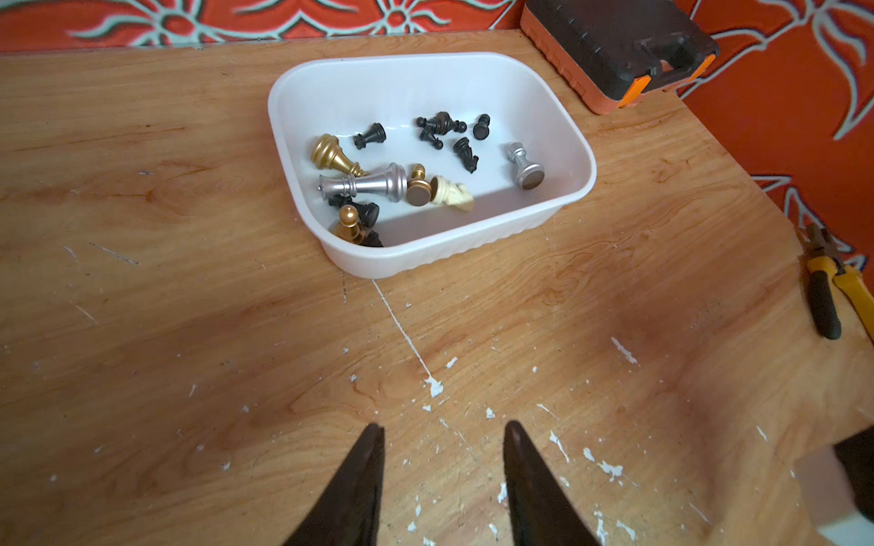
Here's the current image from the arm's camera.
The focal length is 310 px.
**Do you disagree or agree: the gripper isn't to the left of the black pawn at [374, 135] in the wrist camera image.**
Agree.

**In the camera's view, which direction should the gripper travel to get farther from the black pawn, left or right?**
Right.

